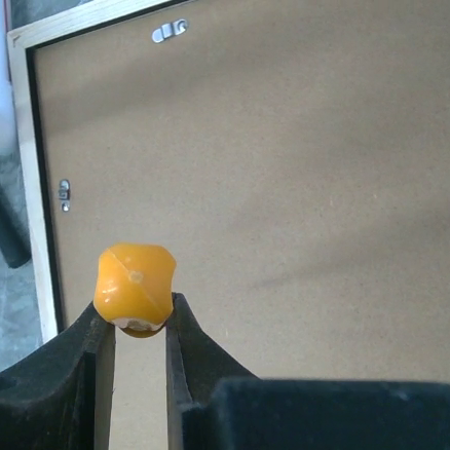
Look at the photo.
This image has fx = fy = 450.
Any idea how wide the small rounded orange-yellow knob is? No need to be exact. A grasp on the small rounded orange-yellow knob requires a jaw opening of about 0.02 m.
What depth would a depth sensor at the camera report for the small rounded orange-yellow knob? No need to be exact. Looking through the camera, the small rounded orange-yellow knob is about 0.11 m away.
